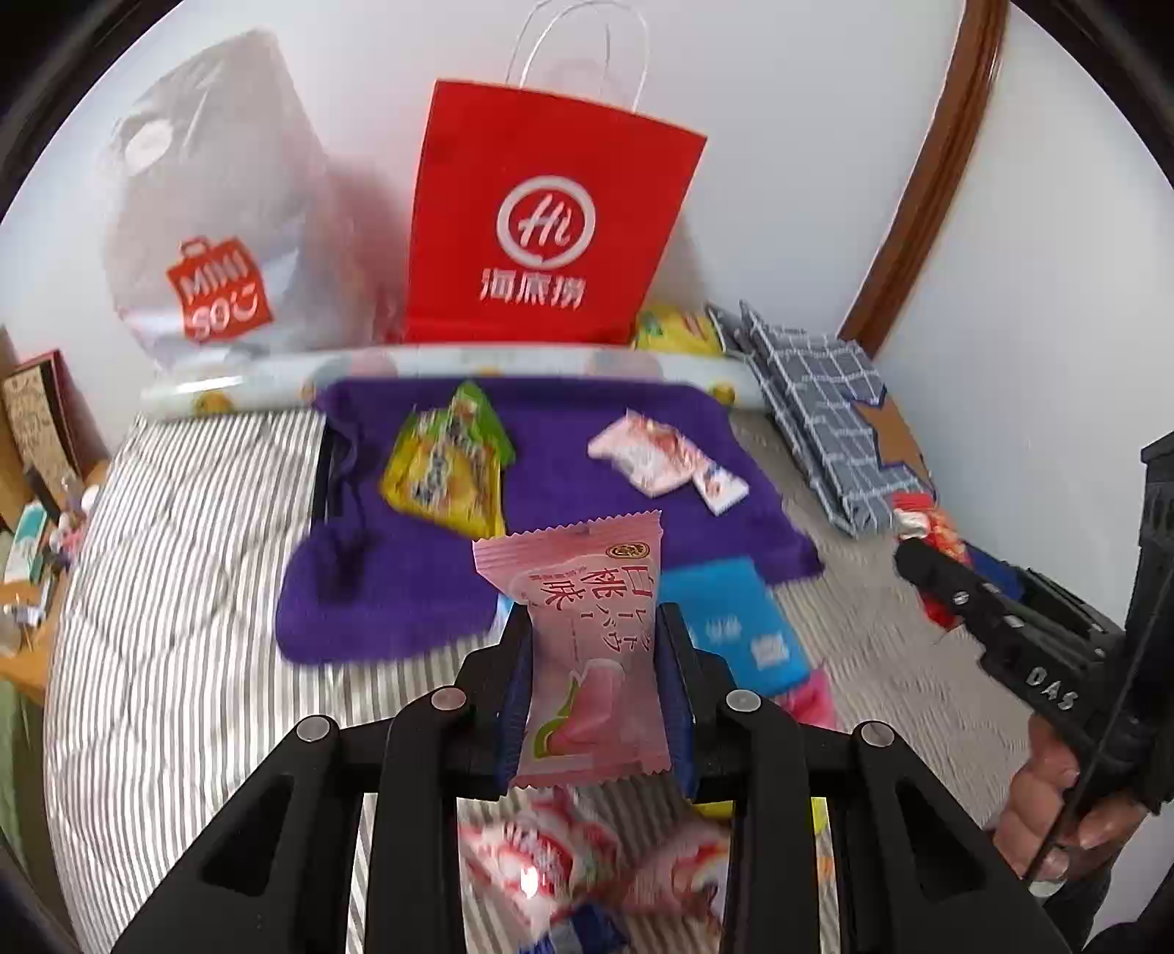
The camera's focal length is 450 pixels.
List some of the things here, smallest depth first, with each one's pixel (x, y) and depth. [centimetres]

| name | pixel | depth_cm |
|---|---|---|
| red and white package | [536, 864] | 14.5 |
| blue snack package | [728, 610] | 22.8 |
| purple cloth | [370, 580] | 24.3 |
| yellow snack package | [444, 467] | 25.3 |
| rolled patterned sheet | [283, 381] | 29.3 |
| red paper bag | [538, 216] | 32.2 |
| yellow snack package | [660, 328] | 48.4 |
| gray plaid cloth | [810, 384] | 50.1 |

